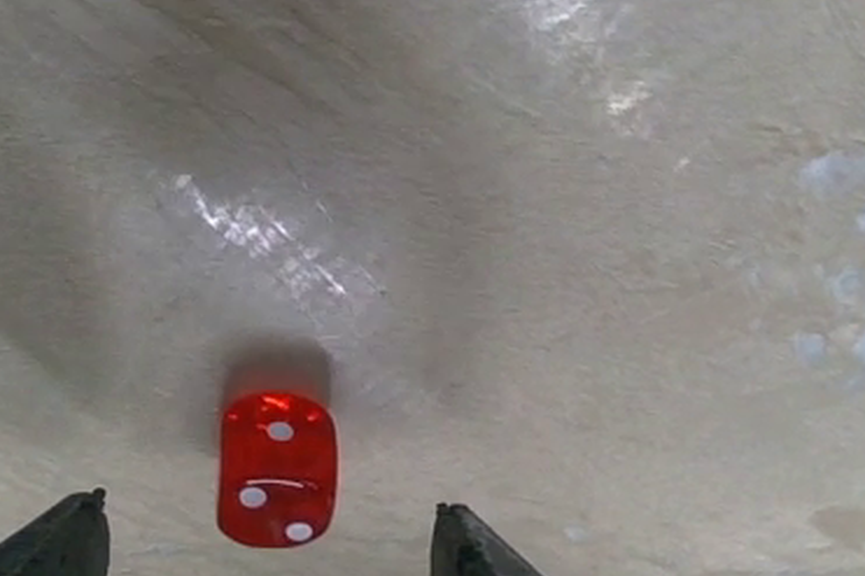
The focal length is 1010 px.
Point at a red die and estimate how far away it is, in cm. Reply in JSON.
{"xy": [276, 430], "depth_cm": 14.8}
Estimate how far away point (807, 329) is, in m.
0.154
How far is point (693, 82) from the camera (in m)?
0.125
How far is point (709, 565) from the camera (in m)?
0.193
